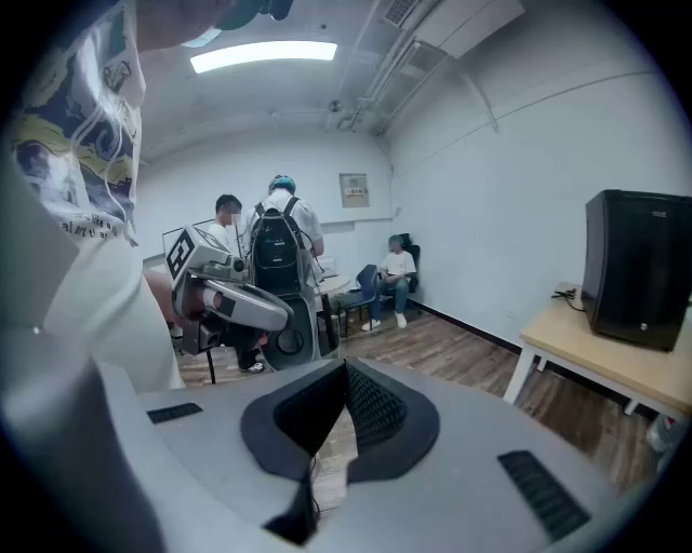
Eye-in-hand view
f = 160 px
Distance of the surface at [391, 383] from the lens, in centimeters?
Its depth is about 7.2 cm.
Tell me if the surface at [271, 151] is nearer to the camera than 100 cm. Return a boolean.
False
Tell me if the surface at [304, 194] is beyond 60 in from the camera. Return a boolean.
True
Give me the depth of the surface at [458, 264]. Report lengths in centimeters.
Approximately 165.3 cm.
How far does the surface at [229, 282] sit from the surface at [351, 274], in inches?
Best guess: 97.3 in.
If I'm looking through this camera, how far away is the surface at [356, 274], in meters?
That's 2.665 m.
